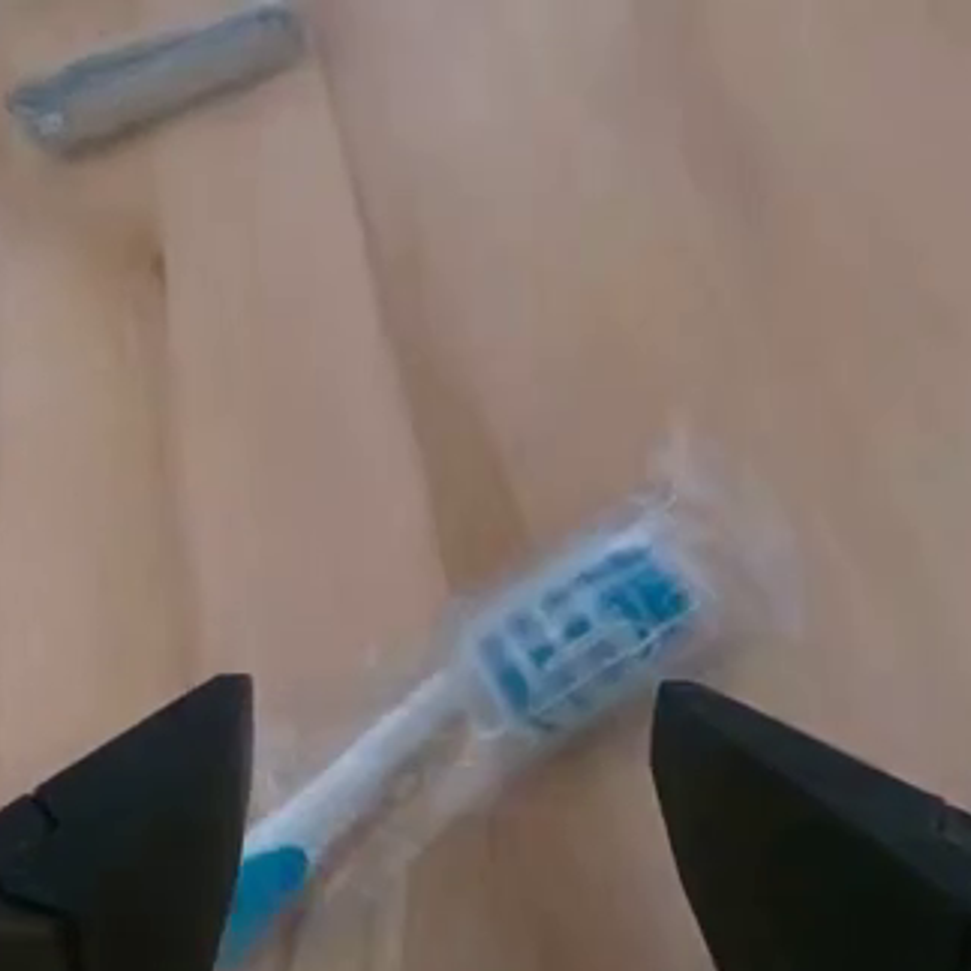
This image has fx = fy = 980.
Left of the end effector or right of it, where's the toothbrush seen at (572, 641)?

right

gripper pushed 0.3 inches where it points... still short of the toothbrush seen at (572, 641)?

Yep.

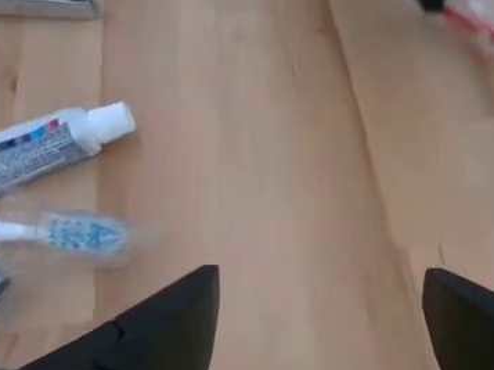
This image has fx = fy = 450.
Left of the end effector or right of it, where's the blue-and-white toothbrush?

left

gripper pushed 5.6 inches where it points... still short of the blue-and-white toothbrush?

Nope.

